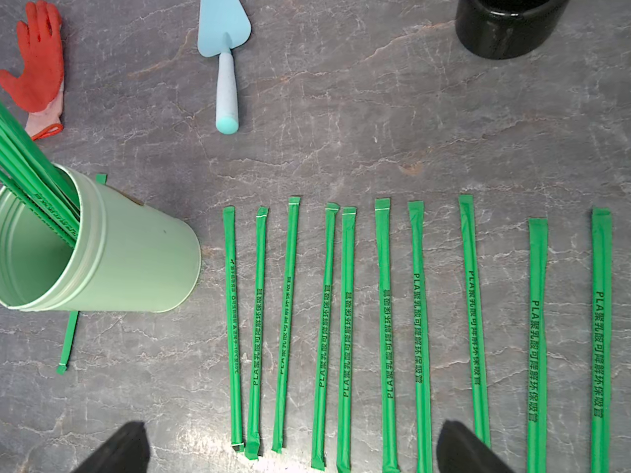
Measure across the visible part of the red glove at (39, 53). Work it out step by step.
Physical size ≈ 14.9 cm
Edge pixels: (18, 105), (57, 10)
Size in pixels = √((57 - 18)² + (105 - 10)²) = 103 px
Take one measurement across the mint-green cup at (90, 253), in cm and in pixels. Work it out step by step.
Physical size ≈ 10.4 cm
Edge pixels: (90, 310), (91, 179)
Size in pixels = √((91 - 90)² + (310 - 179)²) = 131 px
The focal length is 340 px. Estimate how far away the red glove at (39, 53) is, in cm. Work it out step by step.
Depth = focal length · physical size / size in pixels = 340 · 14.9 / 103 = 49.2 cm
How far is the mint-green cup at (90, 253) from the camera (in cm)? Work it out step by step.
Depth = focal length · physical size / size in pixels = 340 · 10.4 / 131 = 27.0 cm
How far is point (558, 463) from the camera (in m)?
0.264
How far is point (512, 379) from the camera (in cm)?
28.2
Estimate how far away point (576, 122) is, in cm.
30.0
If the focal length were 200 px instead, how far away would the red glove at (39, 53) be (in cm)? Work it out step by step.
Depth = focal length · physical size / size in pixels = 200 · 14.9 / 103 = 28.9 cm
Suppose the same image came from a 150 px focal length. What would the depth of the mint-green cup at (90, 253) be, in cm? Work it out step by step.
Depth = focal length · physical size / size in pixels = 150 · 10.4 / 131 = 11.9 cm
